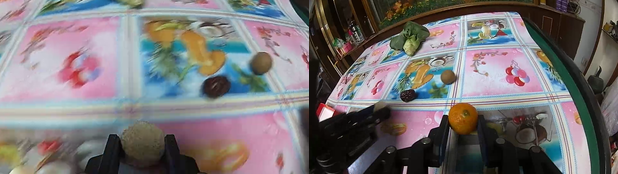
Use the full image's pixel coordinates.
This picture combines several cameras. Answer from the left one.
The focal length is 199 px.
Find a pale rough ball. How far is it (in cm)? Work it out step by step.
Position in the image: (142, 149)
Edge pixels: (123, 148), (164, 139)
Apparent span = sqrt((164 - 123)**2 + (148 - 139)**2) = 42 px
Actual span ~ 2.4 cm
Distance = focal length * actual span / apparent span = 199 * 2.4 / 42 = 11.4 cm
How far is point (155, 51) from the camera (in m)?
0.188
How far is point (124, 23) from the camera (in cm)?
21.9
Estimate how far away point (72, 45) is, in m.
0.194
